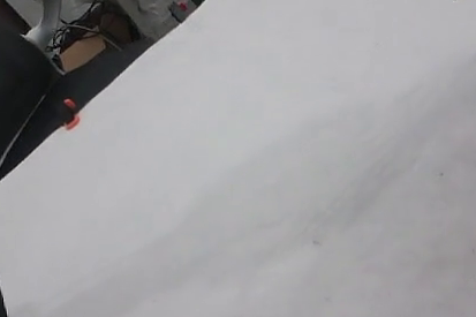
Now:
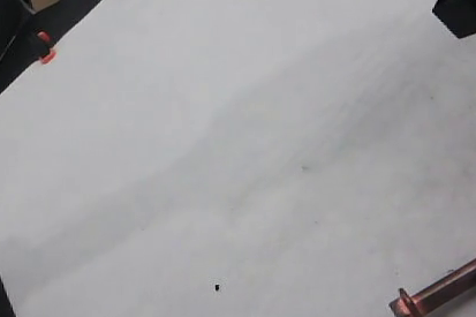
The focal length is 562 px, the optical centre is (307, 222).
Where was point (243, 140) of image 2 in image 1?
[256, 211]
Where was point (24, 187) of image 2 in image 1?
[42, 252]
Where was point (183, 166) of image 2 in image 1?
[197, 236]
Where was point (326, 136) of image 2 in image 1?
[337, 210]
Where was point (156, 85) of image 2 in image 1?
[173, 154]
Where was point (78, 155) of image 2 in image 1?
[96, 221]
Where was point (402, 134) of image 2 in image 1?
[412, 210]
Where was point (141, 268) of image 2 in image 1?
out of view
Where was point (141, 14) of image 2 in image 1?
[161, 84]
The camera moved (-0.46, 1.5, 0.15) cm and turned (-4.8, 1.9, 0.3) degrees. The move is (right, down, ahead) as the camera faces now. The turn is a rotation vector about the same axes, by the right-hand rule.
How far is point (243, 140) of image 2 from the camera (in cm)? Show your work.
Same point in image 1: (256, 211)
Lens distortion: small
Corrected for the turn = (256, 211) rotated by (4.8, -1.9, -0.3) degrees = (237, 164)
Disparity in y = 164 - 140 = 24 px
Pixels from centre = 164 - 222 = -58 px
Depth = (focal length * move down - pixels from centre * move ahead) / disparity = (562 * 1.5 - (-58) * 0.15) / 24 = (843 - (-8.7)) / 24 = 851.7 / 24 = 35.5 cm
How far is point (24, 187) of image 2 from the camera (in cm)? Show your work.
Same point in image 1: (42, 252)
Lens distortion: small
Corrected for the turn = (42, 252) rotated by (4.8, -1.9, -0.3) degrees = (19, 206)
Disparity in y = 206 - 187 = 19 px
Pixels from centre = 206 - 222 = -16 px
Depth = (focal length * move down - pixels from centre * move ahead) / disparity = (562 * 1.5 - (-16) * 0.15) / 19 = (843 - (-2.4)) / 19 = 845.4 / 19 = 44.5 cm
